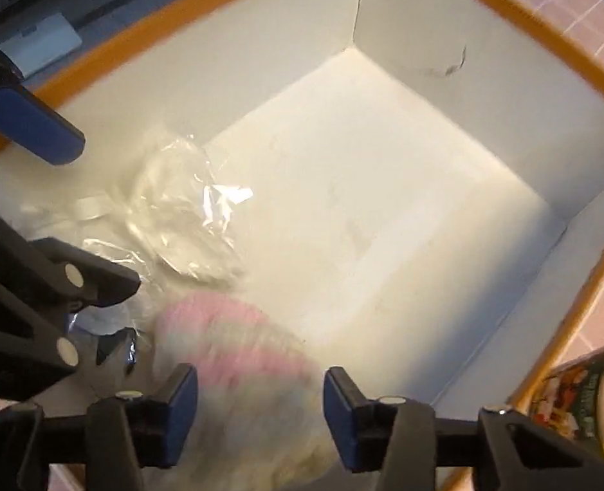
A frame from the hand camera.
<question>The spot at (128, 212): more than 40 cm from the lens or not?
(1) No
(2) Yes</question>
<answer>1</answer>
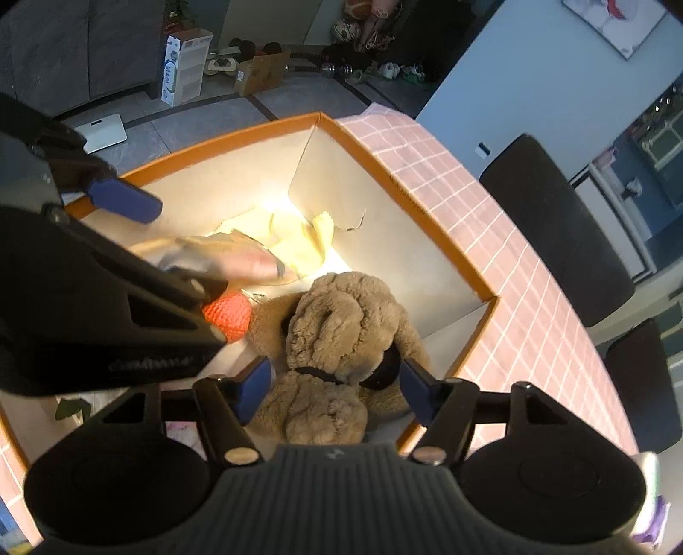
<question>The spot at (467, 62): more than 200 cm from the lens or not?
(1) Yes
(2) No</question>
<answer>2</answer>
